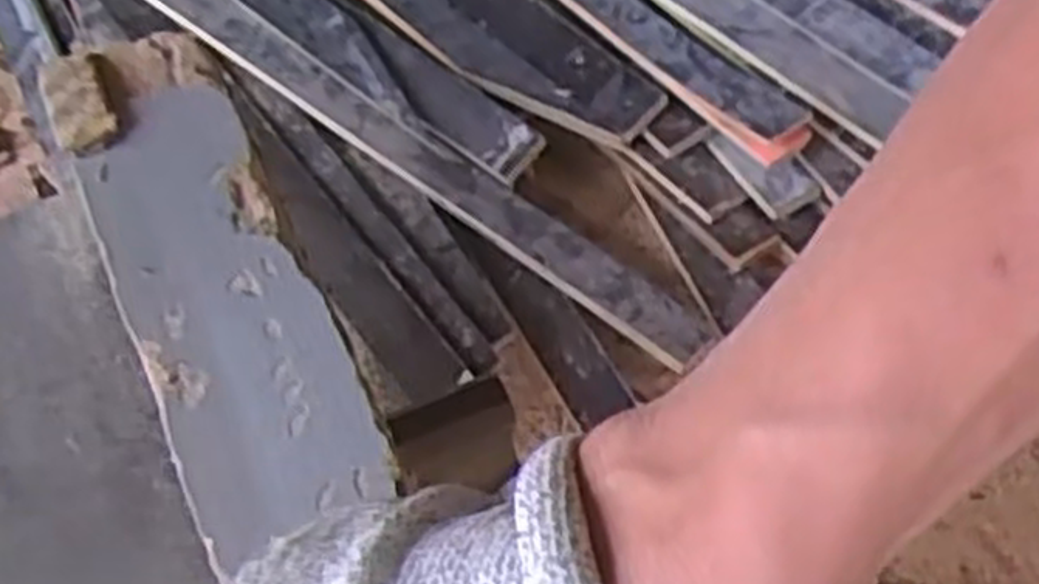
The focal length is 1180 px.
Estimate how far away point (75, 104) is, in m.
0.373
